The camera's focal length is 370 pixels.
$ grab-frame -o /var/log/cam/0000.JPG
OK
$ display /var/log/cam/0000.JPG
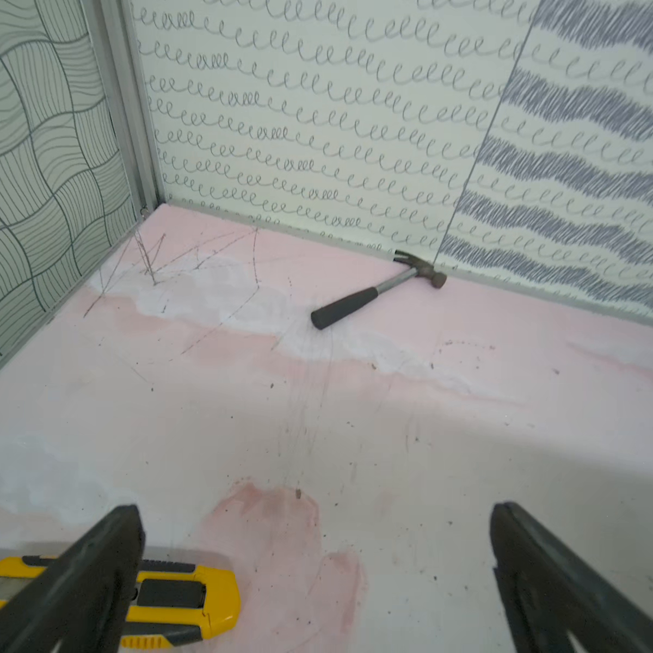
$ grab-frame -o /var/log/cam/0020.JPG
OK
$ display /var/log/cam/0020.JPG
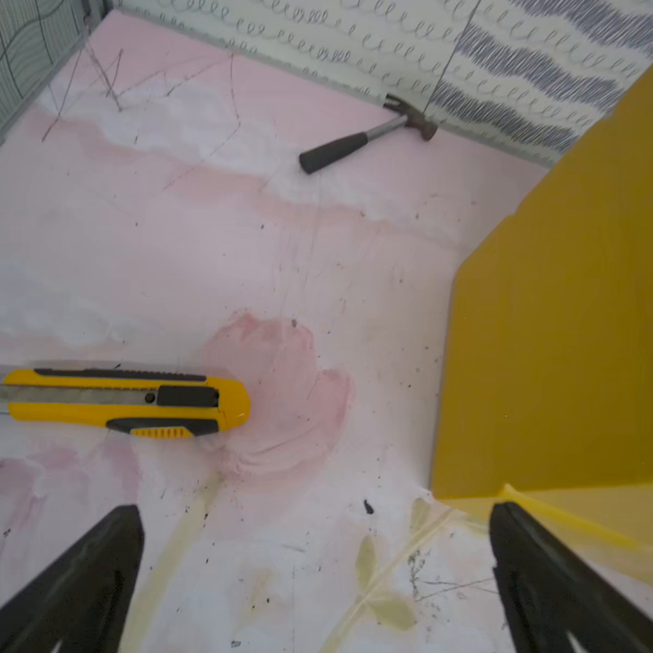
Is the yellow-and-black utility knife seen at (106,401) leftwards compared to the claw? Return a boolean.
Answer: True
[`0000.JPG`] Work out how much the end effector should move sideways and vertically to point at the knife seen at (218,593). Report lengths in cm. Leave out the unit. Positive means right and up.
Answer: -5.5, -13.0
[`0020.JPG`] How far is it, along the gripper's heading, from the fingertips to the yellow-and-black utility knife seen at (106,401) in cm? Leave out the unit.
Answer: 10.9
